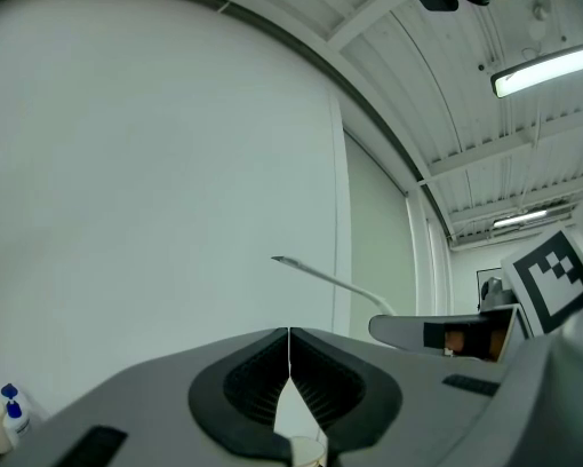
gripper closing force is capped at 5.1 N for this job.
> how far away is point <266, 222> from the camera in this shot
Looking through the camera, point <266, 222> is about 17.7 inches away.
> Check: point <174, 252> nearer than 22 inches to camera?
Yes.
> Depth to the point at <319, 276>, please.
The distance between the lens and the point at <319, 276> is 19.3 inches.
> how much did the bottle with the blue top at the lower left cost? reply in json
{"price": null, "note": "can't tell what it cost from a photo"}
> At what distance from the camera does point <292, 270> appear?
The camera depth at point <292, 270> is 18.1 inches.
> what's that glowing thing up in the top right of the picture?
it's a long light fixture hanging from the ceiling.
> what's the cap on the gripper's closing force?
the closing force is capped at 5.1 N.
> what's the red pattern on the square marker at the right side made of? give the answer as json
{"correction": "the pattern isn't red, it's black and white", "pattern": "blocky squares inside a thick dark border"}
